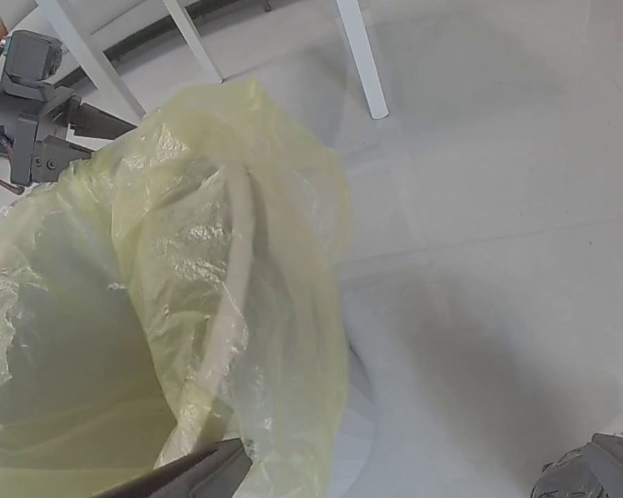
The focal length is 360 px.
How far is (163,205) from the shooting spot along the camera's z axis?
130 millimetres

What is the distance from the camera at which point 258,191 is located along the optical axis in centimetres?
12.1

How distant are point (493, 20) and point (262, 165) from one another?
0.743 m

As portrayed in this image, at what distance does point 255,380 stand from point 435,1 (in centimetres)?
96.4

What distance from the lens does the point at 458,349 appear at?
29.7cm

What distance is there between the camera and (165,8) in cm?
110.0

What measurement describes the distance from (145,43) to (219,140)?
185.3cm

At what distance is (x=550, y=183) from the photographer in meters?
0.348

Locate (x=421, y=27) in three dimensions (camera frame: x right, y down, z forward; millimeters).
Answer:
(208, -474, 674)

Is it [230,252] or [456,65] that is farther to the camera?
[456,65]

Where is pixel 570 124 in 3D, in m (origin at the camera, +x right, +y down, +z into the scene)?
(0.332, -0.174, 0.383)

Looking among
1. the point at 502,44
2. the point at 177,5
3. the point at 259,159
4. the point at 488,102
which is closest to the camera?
the point at 259,159

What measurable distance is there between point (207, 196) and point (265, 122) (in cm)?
6.5

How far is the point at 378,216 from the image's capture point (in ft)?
1.385

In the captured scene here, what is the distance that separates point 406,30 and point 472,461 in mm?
787

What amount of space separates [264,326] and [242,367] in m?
0.013

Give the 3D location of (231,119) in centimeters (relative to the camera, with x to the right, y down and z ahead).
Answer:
(-3.6, -5.5, 15.6)

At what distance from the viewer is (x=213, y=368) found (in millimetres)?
83

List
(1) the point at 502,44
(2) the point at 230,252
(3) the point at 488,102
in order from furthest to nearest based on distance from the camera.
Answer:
1. (1) the point at 502,44
2. (3) the point at 488,102
3. (2) the point at 230,252

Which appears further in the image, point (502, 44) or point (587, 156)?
point (502, 44)

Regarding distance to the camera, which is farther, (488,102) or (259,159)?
(488,102)

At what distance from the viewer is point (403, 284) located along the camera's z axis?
0.358 metres

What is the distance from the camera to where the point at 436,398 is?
28.2 cm
